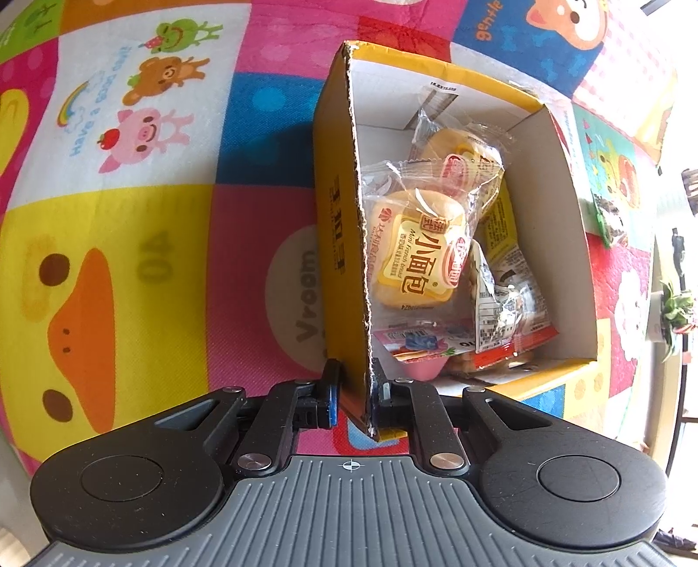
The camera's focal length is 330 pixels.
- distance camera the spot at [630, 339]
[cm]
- 31 cm
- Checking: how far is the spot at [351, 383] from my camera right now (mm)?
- 125 mm
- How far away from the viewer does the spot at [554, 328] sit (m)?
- 0.19 m
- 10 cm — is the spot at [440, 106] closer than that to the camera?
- No
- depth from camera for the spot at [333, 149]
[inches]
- 5 in
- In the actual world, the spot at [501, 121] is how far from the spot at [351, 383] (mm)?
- 201 mm
